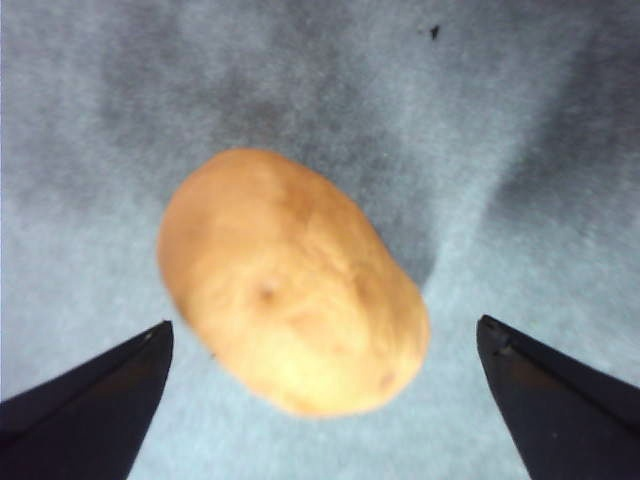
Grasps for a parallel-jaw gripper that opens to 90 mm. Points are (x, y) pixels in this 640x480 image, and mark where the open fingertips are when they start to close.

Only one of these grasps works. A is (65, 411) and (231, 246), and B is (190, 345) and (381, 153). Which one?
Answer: B

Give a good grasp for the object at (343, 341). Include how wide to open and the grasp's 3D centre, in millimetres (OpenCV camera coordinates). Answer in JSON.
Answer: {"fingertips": [[189, 336], [411, 197]], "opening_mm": 85, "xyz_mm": [-10, 10, 142]}

